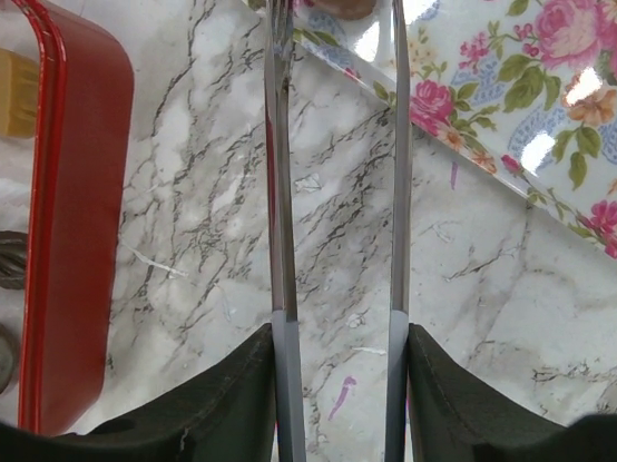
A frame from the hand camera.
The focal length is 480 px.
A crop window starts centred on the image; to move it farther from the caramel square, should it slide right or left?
right
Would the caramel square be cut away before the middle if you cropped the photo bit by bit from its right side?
no
